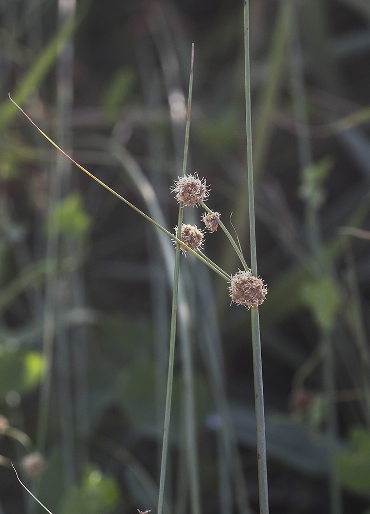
At its longest, the thin reed stem @ (x=127, y=202) measures roughly 72 millimeters.
The picture puts the thin reed stem @ (x=127, y=202) at a depth of 181 millimeters.
